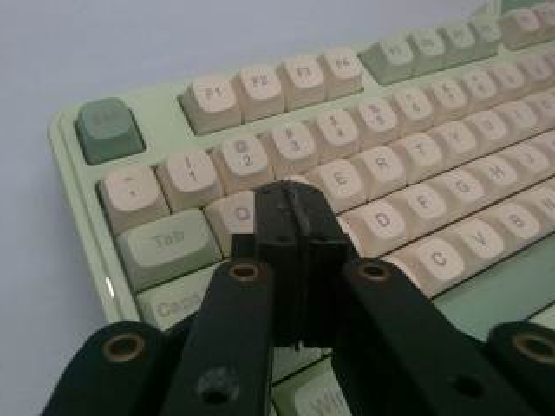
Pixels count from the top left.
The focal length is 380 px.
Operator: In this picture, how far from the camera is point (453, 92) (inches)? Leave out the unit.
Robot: 6.4
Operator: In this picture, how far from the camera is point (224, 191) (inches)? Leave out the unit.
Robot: 4.9
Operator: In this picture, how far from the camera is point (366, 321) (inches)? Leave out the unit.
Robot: 2.4
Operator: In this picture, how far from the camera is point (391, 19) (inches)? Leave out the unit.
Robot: 10.0
